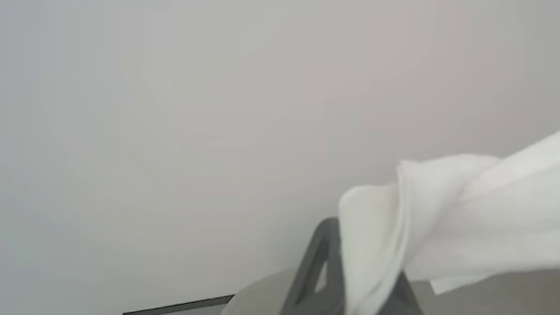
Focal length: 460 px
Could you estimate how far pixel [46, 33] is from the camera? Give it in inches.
19.2
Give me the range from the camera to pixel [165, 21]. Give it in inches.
18.8
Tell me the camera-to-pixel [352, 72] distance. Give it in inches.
20.0
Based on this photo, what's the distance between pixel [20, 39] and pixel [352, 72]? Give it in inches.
13.4
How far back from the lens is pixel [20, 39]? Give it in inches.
19.4
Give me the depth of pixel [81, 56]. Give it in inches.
19.7
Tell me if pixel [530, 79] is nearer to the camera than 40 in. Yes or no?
yes
